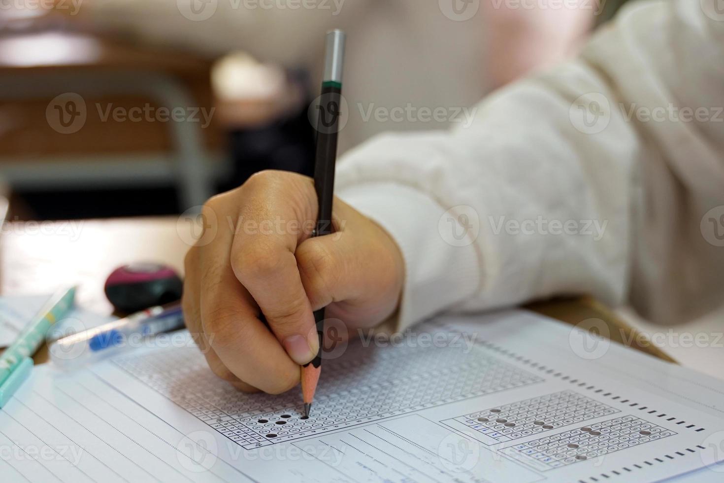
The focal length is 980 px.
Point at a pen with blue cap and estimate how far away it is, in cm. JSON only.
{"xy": [115, 336], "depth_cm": 40.9}
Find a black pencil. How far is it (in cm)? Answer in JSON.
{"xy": [324, 181], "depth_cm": 37.0}
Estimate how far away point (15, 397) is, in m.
0.363
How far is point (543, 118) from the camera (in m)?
0.508
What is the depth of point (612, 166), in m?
0.495
